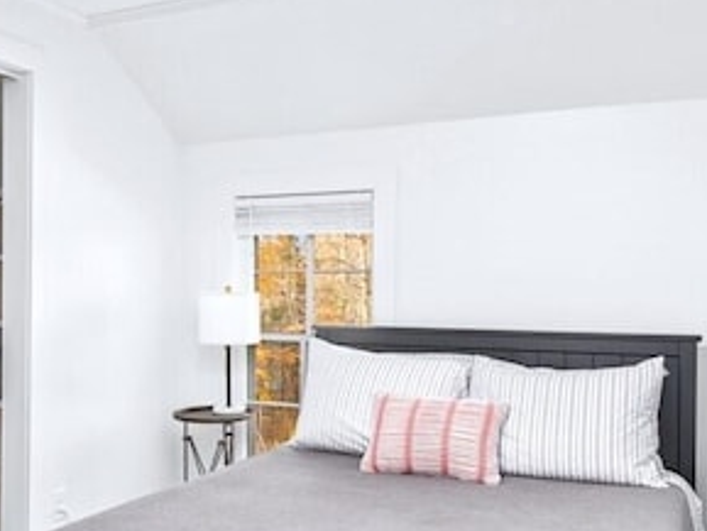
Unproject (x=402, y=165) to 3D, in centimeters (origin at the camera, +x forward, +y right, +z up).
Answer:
(415, 19, 42)

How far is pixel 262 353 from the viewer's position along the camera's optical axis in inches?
177

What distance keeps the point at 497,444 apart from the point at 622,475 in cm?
39

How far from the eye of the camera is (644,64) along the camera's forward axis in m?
3.66

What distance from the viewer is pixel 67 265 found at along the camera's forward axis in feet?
12.1

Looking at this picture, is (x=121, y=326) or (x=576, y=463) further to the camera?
(x=121, y=326)

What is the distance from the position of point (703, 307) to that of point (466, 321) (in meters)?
0.87

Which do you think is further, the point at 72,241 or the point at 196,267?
the point at 196,267

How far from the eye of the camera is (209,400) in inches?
176

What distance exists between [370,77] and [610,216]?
3.57 ft

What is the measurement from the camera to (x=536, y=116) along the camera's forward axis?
3954 mm

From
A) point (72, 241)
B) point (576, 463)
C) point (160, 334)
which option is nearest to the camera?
point (576, 463)

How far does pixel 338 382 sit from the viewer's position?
11.6ft

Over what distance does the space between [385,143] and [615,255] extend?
106cm

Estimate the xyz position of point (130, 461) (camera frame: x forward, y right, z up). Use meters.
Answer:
(4.10, -1.01, -0.89)

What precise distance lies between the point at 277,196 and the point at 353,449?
1.44m

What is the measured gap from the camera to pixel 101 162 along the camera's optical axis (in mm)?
3937

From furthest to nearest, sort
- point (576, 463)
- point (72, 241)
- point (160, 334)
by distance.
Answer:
point (160, 334), point (72, 241), point (576, 463)

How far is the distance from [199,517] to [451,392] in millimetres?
1214

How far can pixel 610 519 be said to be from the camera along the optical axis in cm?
265

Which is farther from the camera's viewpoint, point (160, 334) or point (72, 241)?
point (160, 334)

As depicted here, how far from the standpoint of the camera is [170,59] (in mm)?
4046

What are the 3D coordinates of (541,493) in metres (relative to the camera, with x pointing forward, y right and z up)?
(2.95, 0.57, -0.71)
